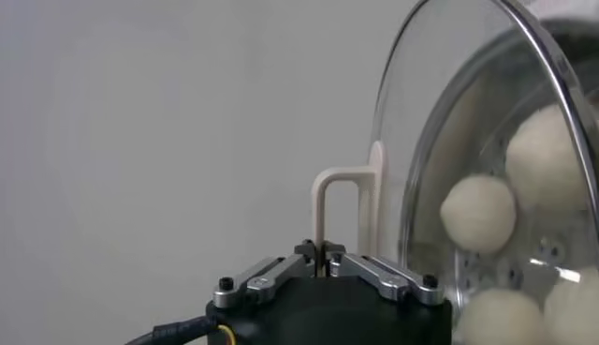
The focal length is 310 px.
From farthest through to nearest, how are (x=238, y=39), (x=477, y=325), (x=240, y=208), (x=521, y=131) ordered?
(x=240, y=208) → (x=238, y=39) → (x=477, y=325) → (x=521, y=131)

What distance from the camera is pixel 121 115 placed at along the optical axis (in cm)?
49.9

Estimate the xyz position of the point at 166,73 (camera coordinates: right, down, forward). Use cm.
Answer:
(-22.0, -16.4, 49.4)

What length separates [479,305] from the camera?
0.262 meters

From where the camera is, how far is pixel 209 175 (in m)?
0.524

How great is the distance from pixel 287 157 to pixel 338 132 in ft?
0.313

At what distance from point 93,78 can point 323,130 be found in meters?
0.381

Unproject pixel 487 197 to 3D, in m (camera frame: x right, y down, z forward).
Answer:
(0.171, 0.020, 0.282)

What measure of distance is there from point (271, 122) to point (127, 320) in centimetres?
44.9

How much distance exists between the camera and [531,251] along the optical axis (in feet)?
0.855

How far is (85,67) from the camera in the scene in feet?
1.588

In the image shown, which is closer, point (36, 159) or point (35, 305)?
point (36, 159)

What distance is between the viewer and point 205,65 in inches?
19.53

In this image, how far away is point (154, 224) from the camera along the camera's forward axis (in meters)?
0.532

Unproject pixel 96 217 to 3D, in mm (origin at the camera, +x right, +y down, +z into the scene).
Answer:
(-352, 71, 522)

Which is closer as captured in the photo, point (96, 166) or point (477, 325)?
point (477, 325)

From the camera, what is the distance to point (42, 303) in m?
0.540

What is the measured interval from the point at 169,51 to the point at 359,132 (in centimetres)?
33.7

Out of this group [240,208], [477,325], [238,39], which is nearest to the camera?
[477,325]

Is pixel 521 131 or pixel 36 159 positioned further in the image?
pixel 36 159

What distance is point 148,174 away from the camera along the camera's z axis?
51.8 centimetres

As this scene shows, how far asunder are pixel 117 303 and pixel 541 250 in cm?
63.6

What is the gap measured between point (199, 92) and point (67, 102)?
211 mm
